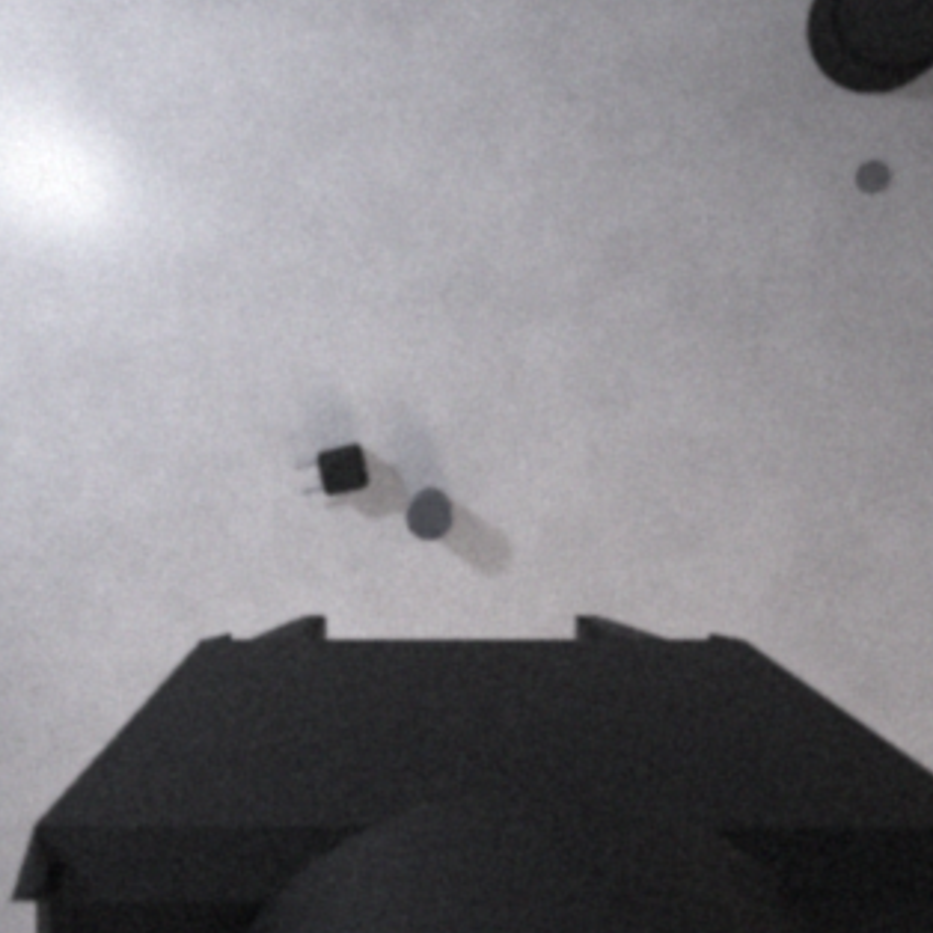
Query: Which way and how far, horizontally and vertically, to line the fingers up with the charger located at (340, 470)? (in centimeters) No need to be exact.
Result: left by 6, then up by 1
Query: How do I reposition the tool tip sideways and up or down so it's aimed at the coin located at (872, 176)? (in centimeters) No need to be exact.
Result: right by 30, then up by 21
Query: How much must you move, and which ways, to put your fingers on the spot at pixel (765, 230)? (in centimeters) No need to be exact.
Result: right by 23, then up by 18, then forward by 26
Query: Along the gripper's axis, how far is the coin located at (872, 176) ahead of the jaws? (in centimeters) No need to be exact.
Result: 25
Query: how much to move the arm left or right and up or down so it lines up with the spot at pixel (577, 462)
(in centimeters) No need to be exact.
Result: right by 11, then up by 2
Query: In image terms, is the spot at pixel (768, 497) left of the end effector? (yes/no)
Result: no
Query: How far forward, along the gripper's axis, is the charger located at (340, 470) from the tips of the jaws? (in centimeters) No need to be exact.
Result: 25
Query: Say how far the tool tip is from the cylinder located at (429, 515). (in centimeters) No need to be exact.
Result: 24
